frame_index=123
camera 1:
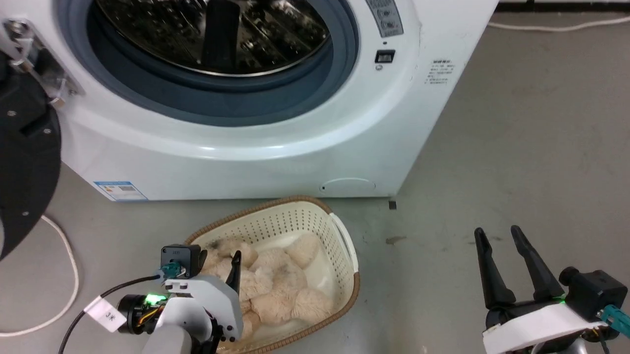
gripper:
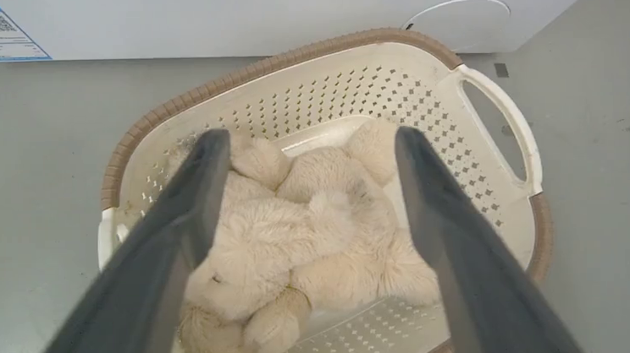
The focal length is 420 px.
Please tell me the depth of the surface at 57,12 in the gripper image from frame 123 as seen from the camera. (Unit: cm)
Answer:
The camera is 33.7 centimeters from the surface at 57,12 in the gripper image from frame 123.
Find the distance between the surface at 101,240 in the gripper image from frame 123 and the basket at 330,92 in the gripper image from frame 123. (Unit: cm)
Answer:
~22.7 centimeters
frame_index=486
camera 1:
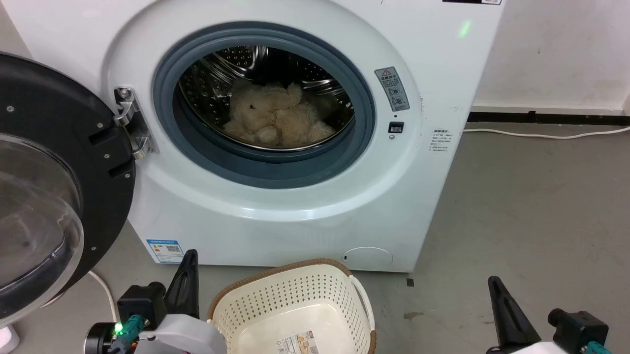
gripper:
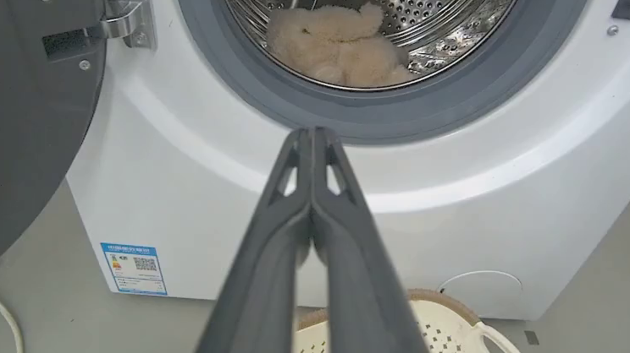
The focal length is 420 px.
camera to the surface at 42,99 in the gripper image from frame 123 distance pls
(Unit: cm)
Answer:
44.0 centimeters.
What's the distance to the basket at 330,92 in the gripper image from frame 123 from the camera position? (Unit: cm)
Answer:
39.2 centimeters from the camera.
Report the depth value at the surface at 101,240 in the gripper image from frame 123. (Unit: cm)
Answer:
It's roughly 26.5 centimeters from the lens.
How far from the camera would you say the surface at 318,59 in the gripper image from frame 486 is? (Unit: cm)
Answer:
The depth is 53.1 centimeters.
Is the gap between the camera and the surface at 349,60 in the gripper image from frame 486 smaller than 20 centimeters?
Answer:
nope
